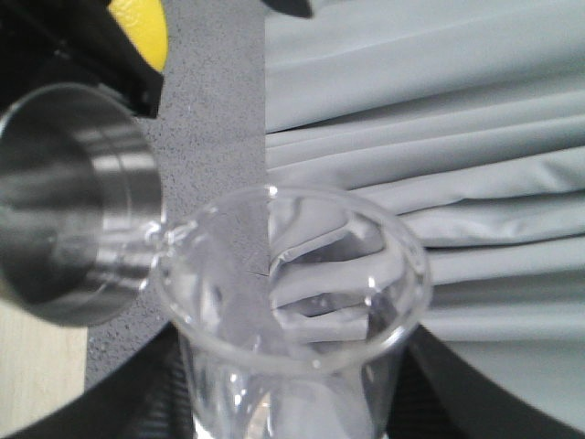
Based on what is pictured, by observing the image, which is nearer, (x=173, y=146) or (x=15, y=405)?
(x=15, y=405)

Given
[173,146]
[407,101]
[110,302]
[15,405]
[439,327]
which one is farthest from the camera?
[407,101]

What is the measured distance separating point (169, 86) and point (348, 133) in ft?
0.826

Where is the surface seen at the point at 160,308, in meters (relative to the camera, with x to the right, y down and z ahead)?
(-0.113, 0.083, 0.375)

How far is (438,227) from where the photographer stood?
0.506m

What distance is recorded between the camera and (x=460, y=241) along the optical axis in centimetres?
49.9

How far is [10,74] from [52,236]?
5.7 centimetres

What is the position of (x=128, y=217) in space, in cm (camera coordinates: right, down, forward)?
(-4.0, 0.2, 10.8)

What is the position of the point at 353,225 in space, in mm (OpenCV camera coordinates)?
(18, 5, 140)

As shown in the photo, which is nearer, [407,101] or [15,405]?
[15,405]

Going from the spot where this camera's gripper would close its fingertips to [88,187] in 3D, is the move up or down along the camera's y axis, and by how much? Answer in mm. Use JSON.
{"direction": "up", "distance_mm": 37}

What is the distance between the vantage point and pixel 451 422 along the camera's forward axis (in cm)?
6.4

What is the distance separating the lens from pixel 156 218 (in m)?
0.107

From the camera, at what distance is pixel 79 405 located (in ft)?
0.228

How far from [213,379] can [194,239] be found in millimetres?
34

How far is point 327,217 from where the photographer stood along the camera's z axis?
0.500 ft

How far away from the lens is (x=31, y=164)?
0.304ft

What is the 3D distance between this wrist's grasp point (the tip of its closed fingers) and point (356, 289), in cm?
2.1

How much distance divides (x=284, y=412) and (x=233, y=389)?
0.036 ft

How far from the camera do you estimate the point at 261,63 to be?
2.126 feet

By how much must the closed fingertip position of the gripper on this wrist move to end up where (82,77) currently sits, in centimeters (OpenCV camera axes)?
(-6.8, -7.4, 2.6)

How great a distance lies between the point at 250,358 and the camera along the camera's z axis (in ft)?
0.242

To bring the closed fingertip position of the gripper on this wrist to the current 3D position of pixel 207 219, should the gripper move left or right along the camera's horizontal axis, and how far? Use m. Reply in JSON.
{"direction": "left", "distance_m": 0.023}

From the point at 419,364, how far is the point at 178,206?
1.181 ft

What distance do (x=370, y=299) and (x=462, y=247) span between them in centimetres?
42.2

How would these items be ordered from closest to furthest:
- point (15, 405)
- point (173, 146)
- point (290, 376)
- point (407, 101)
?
point (290, 376) → point (15, 405) → point (173, 146) → point (407, 101)

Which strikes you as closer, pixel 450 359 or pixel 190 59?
pixel 450 359
